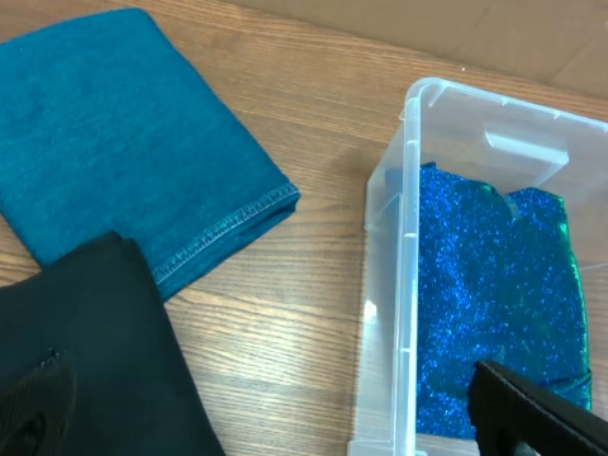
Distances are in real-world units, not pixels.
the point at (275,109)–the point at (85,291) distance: 29.9cm
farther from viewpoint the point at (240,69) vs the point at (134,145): The point at (240,69)
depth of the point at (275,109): 48.1cm
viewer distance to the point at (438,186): 42.2cm
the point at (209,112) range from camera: 39.4cm
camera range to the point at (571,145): 40.8cm
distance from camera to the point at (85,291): 27.8cm
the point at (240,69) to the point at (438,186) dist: 26.9cm
